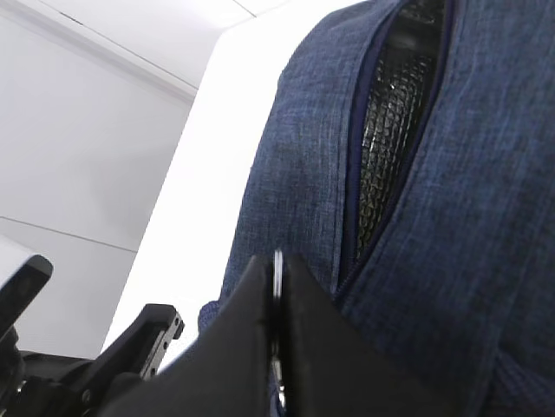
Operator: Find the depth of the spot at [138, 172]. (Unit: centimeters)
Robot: It's roughly 110.7 centimeters from the lens.
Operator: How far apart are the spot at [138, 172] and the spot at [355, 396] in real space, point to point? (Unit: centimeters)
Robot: Straight line: 111.7 centimeters.
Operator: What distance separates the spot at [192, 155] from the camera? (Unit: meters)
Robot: Close to 0.713 meters.
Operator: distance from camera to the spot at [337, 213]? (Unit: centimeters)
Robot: 12.9 centimeters, roughly.
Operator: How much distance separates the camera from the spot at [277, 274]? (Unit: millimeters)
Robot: I'd estimate 103 millimeters.
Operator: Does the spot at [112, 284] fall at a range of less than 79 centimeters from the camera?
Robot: no
